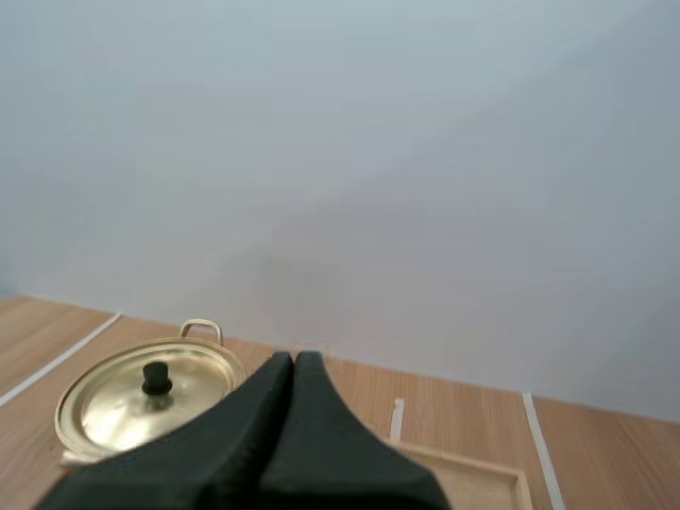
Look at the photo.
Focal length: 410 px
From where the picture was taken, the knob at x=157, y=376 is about 38.5 cm away.
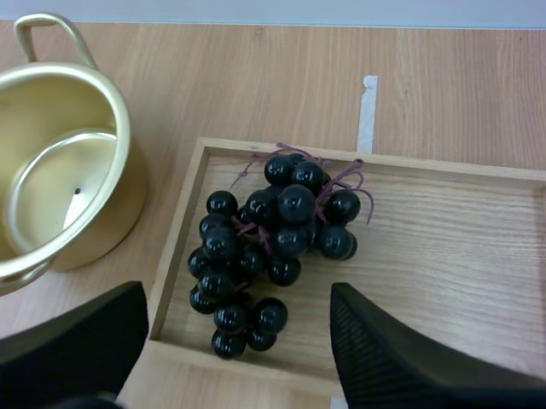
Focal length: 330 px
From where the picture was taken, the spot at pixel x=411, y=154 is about 25.6 cm away.
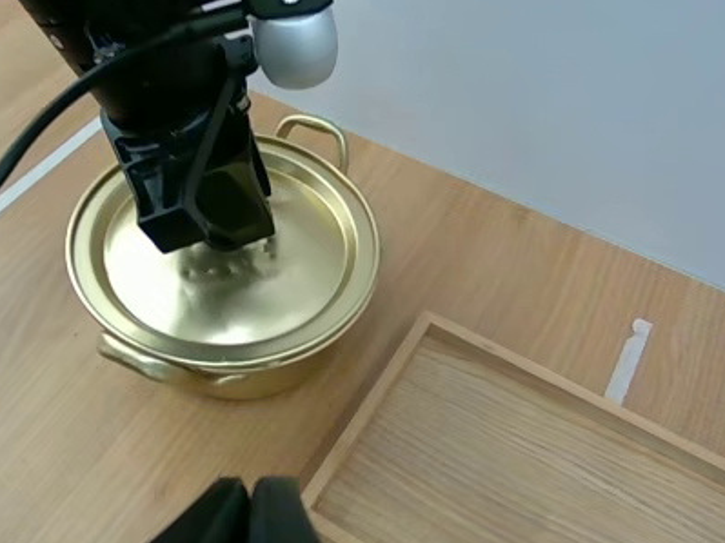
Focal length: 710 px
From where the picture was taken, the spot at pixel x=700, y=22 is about 39.7 cm away.
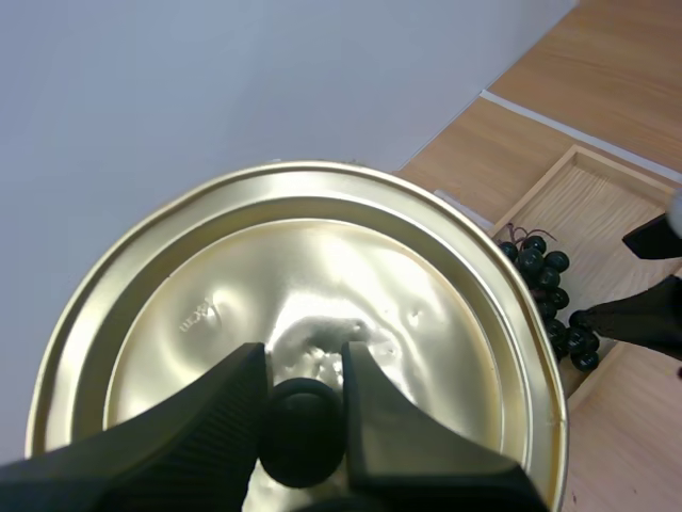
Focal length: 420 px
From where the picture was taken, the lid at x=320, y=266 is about 15.0 cm away.
